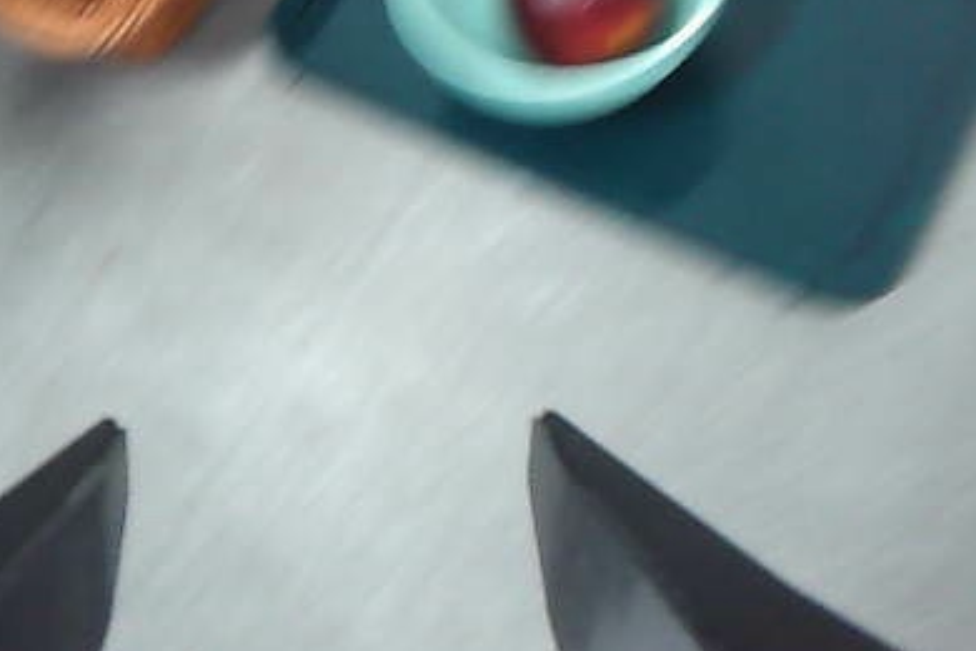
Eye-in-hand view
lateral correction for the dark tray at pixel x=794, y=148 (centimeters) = 17.1 to the right
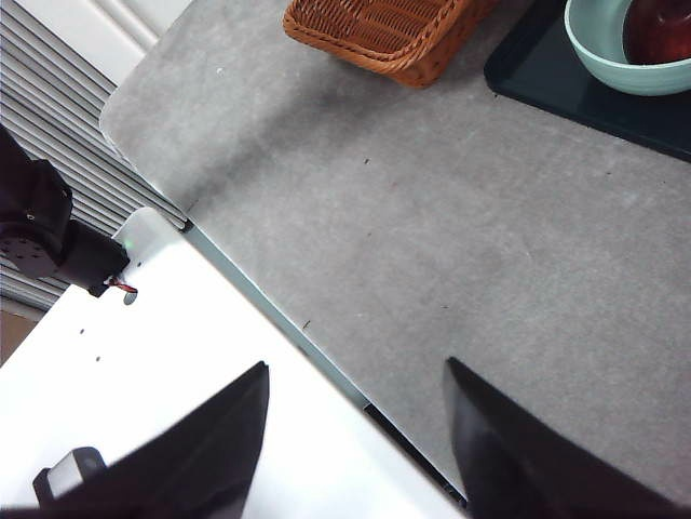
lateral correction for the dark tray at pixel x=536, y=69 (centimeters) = 14.7 to the right
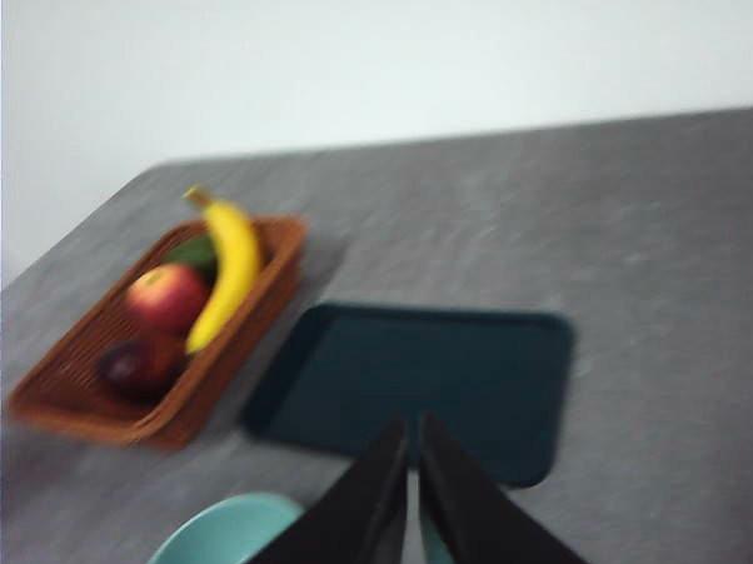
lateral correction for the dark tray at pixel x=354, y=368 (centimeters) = 5.0 to the left
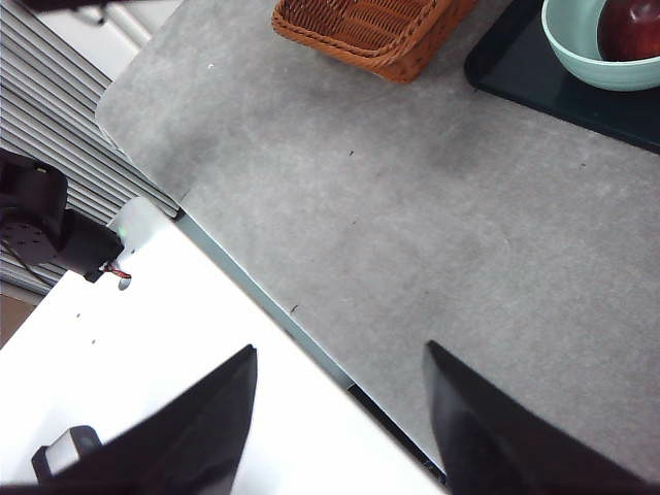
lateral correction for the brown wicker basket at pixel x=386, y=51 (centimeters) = 3.9 to the right
